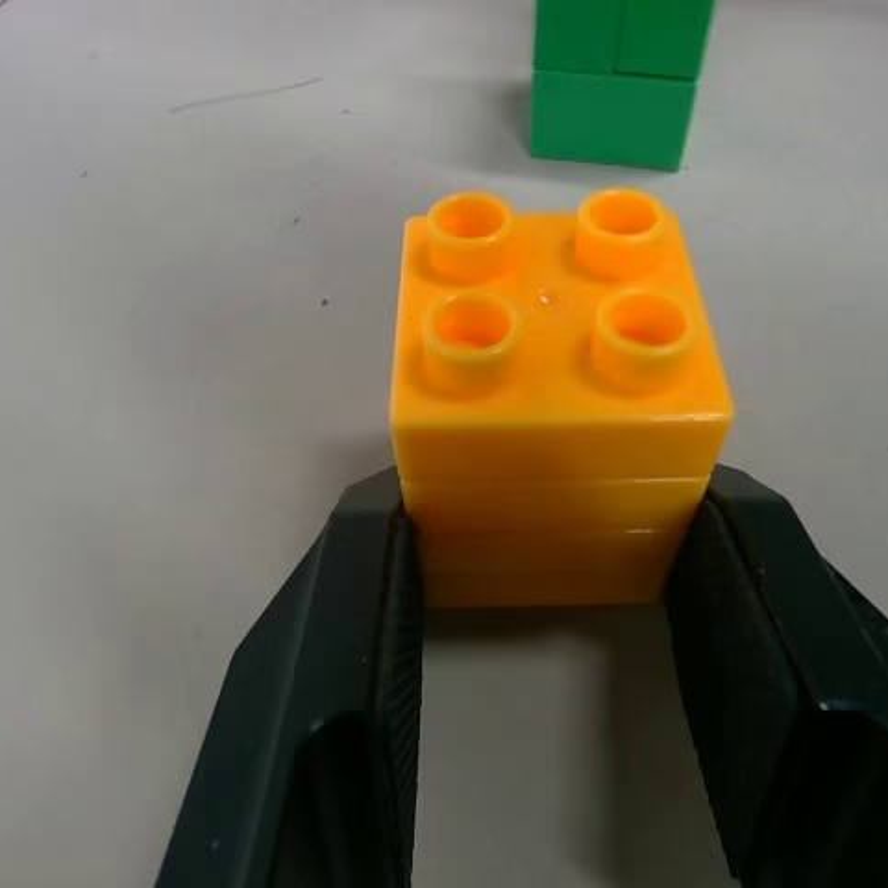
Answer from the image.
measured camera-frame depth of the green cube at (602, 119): 6 in
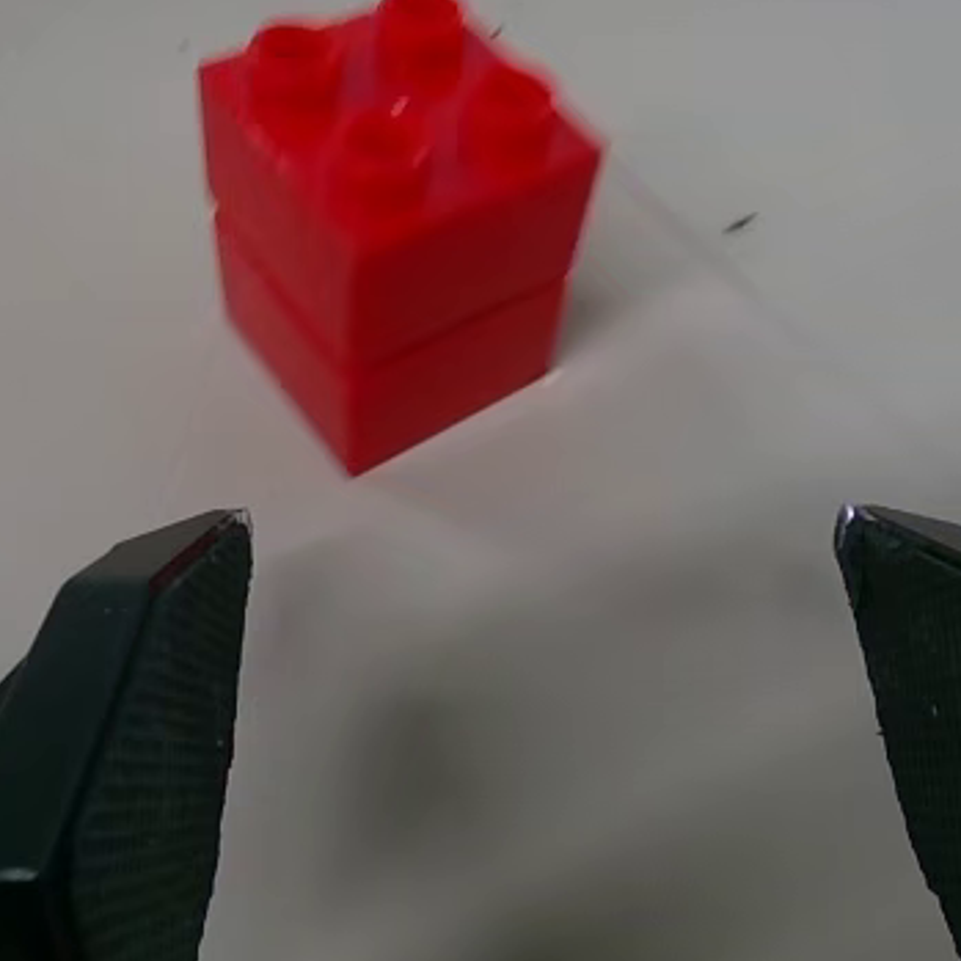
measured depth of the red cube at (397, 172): 4 in
